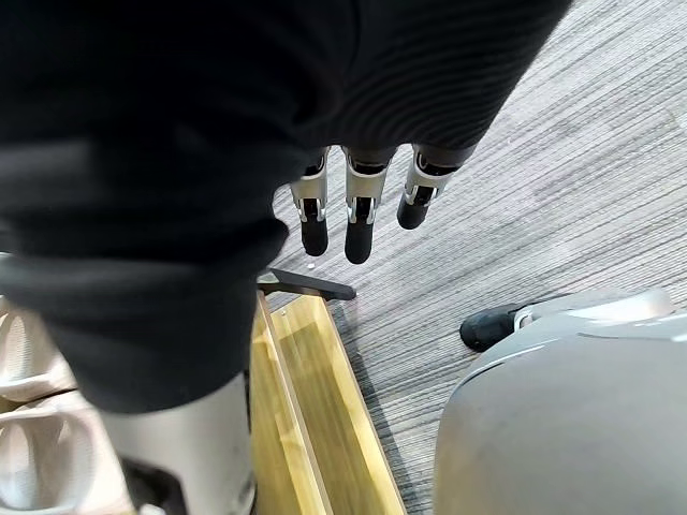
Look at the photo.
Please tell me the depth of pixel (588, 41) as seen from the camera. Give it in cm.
It's 49.4 centimetres away.
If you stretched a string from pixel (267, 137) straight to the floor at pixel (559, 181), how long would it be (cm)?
Approximately 57.9 centimetres.
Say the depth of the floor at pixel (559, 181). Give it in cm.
Its depth is about 49.2 centimetres.
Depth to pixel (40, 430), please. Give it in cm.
About 24.5 centimetres from the camera.
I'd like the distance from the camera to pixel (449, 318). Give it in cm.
54.3 centimetres from the camera.
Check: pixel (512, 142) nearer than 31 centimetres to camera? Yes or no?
No.
